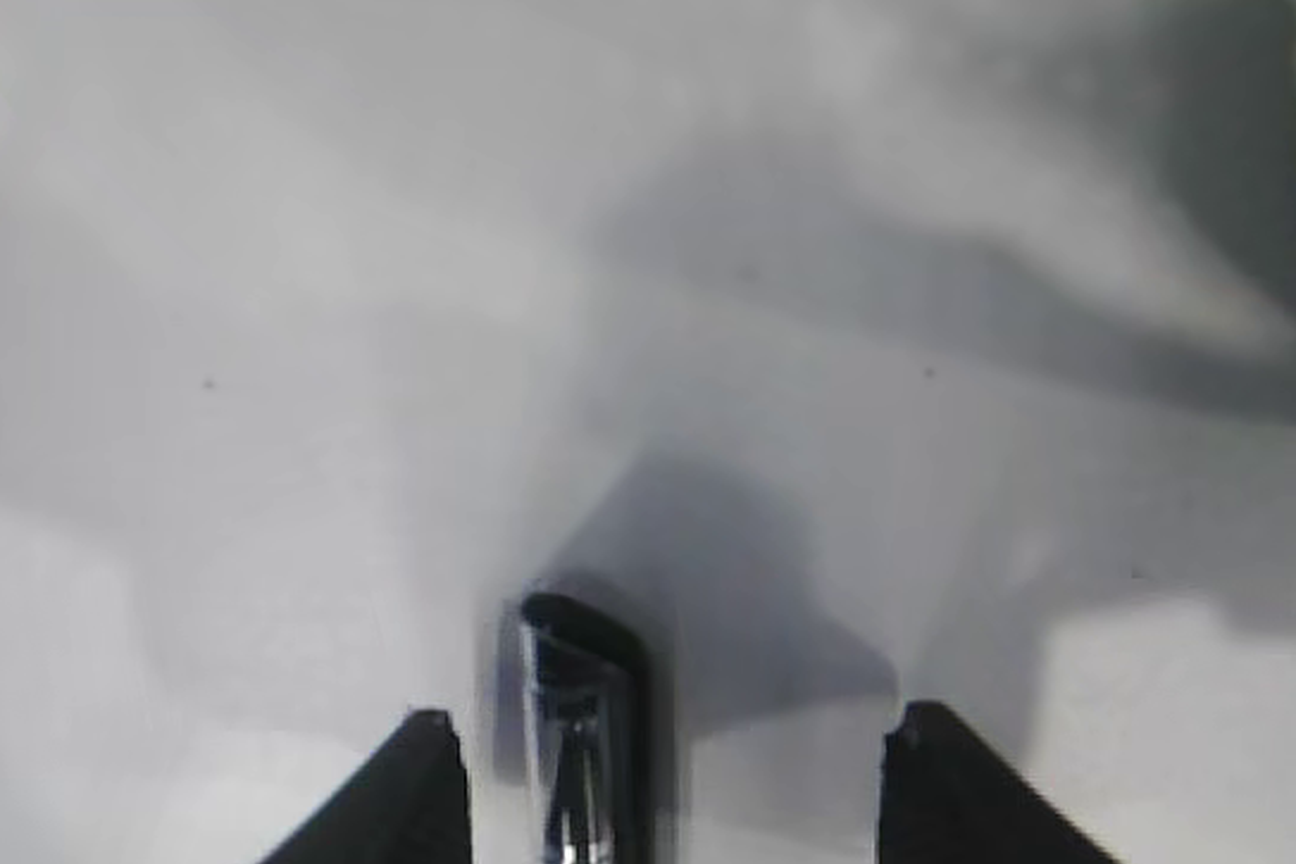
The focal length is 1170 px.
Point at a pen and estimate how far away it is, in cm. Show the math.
Position in the image: (587, 665)
Edges: (534, 854), (648, 848)
Size in the image = sqrt((648 - 534)^2 + (854 - 848)^2) = 114 px
True size ≈ 1.2 cm
Distance = focal length * true size / size in the image = 1170 * 1.2 / 114 = 12.3 cm
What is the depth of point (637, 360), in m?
0.116
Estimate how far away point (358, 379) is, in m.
0.120
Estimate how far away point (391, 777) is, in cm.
9.9
